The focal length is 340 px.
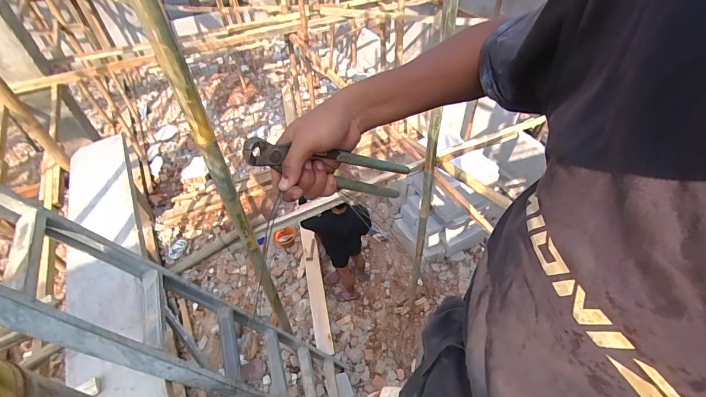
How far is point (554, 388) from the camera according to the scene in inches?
9.30

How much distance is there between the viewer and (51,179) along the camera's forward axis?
2.019m

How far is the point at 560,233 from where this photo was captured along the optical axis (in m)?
0.217

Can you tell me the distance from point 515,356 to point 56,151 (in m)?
2.612

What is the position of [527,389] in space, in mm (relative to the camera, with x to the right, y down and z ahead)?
(131, 144, 259)

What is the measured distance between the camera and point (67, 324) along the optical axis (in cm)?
89.0

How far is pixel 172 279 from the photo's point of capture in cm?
145.4

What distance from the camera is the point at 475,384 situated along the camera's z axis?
0.312m

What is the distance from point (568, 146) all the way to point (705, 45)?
7.5 cm

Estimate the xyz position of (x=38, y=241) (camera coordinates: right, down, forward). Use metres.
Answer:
(-0.951, 0.131, 1.040)

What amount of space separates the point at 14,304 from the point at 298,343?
169.2 cm

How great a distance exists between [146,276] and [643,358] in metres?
1.542

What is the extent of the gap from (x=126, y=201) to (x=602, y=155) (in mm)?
2066

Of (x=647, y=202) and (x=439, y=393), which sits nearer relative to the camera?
(x=647, y=202)

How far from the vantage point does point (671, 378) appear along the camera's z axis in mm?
166

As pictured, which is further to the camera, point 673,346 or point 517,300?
point 517,300

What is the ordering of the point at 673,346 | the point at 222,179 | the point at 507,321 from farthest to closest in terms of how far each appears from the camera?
the point at 222,179, the point at 507,321, the point at 673,346

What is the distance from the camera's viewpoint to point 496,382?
0.288m

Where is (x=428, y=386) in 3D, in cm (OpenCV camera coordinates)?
(9.4, 23.4, 42.8)

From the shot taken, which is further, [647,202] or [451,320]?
[451,320]

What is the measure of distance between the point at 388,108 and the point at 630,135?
0.242 metres

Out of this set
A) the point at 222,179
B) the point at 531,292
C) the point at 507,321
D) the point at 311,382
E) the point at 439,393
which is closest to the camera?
the point at 531,292

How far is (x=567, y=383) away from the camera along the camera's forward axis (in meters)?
0.226
